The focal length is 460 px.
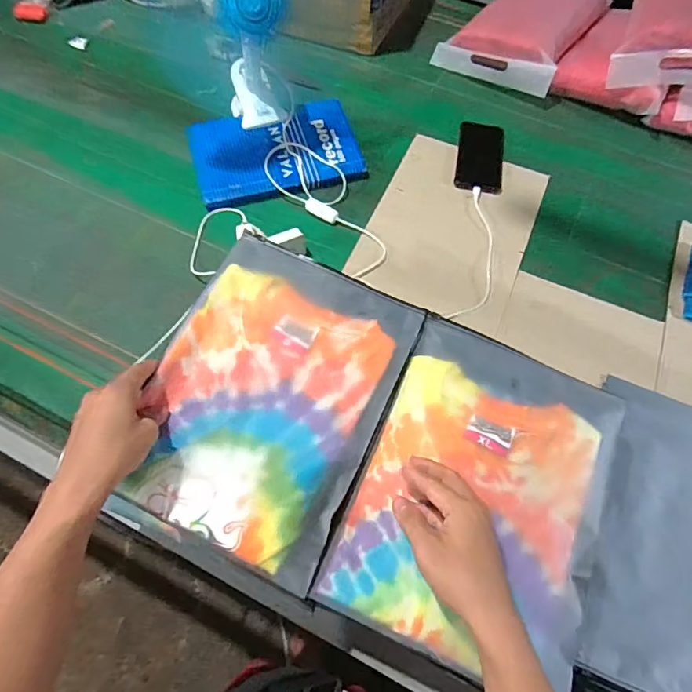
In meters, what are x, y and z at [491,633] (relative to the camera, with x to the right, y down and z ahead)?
(0.109, 0.215, 0.346)

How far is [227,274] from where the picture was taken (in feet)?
1.837

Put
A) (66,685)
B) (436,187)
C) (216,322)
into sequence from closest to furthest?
(216,322)
(436,187)
(66,685)

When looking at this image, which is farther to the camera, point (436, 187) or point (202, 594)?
point (202, 594)

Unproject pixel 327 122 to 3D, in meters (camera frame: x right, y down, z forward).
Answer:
(-0.033, -0.401, 0.830)

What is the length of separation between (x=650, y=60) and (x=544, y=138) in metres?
0.196

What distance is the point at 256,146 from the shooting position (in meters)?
0.811

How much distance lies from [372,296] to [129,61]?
0.818 metres

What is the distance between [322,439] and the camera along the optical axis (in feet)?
1.623

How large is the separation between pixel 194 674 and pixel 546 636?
3.703 feet

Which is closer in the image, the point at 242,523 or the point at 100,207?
the point at 242,523

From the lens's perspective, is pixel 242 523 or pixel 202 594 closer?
pixel 242 523

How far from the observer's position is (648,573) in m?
0.552

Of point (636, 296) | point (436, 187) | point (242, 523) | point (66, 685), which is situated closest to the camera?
point (242, 523)

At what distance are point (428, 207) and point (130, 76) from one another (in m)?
0.689

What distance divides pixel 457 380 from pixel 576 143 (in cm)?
62.3

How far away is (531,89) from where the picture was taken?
87.7 centimetres

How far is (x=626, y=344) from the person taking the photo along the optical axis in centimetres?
68.2

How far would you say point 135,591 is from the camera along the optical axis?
1.296 m

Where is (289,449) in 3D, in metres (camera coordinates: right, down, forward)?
(-0.059, 0.109, 0.485)

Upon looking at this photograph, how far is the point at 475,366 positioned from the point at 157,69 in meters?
0.918

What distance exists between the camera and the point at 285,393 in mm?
523

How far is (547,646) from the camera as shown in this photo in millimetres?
436
